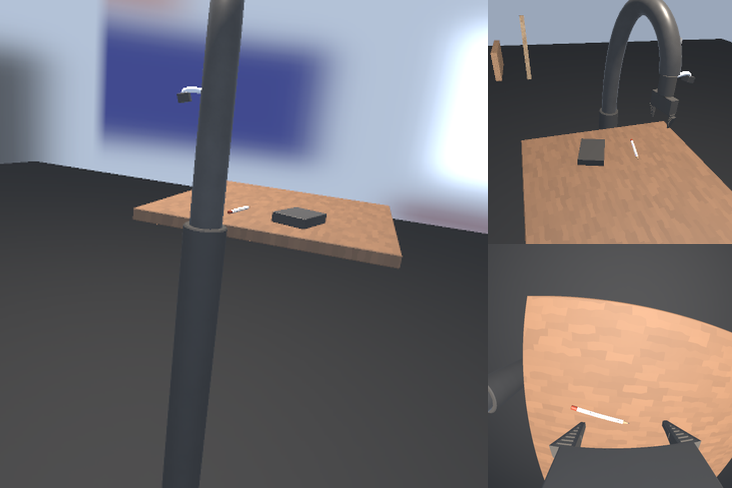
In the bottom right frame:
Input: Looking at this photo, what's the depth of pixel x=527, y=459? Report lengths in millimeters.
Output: 1281 millimeters
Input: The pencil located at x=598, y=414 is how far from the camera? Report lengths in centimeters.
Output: 29 centimeters
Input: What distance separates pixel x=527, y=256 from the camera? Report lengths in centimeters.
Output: 77 centimeters
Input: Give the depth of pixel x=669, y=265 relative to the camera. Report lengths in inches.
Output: 32 inches
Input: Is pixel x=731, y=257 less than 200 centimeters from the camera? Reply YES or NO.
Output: YES
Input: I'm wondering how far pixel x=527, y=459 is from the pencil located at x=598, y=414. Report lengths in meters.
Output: 1.66 meters
